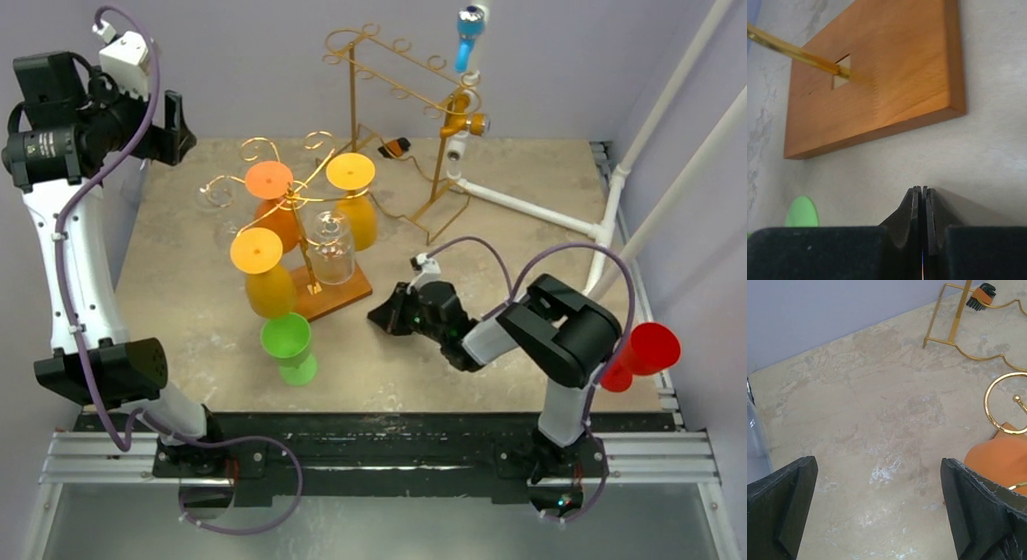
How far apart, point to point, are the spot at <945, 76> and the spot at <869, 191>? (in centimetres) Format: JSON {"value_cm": 10.8}
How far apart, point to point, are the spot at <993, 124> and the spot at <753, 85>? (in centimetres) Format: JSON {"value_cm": 47.9}
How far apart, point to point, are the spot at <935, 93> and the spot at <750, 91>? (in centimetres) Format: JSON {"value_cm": 45.9}
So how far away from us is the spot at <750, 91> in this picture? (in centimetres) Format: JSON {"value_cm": 50.3}
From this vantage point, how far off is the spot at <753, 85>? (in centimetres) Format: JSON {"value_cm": 49.7}
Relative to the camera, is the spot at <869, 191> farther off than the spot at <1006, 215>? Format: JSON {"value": true}
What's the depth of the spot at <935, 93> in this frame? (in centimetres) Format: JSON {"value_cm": 14.0}
